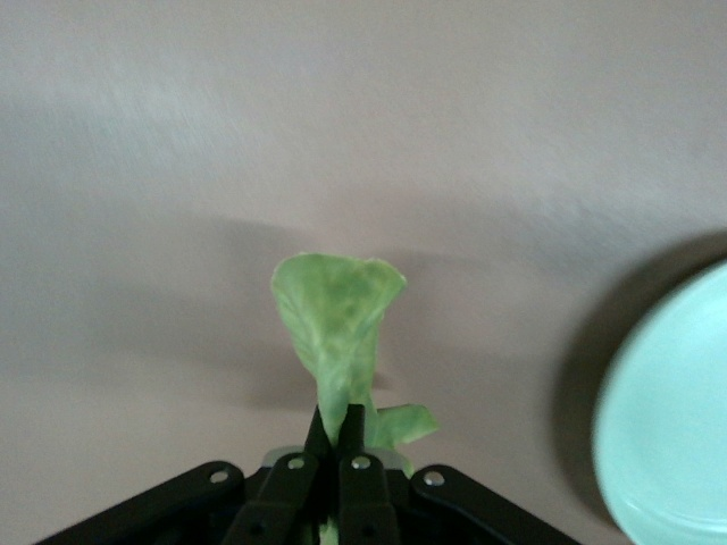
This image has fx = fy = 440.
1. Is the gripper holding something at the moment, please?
Yes, it is.
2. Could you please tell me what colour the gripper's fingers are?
The gripper's fingers are black.
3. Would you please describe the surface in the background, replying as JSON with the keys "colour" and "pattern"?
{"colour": "grey", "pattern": "plain"}
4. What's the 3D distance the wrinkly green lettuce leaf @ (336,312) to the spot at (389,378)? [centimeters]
That's roughly 10.5 cm.
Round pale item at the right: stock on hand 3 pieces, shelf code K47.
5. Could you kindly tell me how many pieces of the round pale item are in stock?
3 pieces
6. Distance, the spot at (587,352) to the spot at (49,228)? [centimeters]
It comes to 29.1 cm.
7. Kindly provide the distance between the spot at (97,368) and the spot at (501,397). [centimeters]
Roughly 22.3 cm in a straight line.
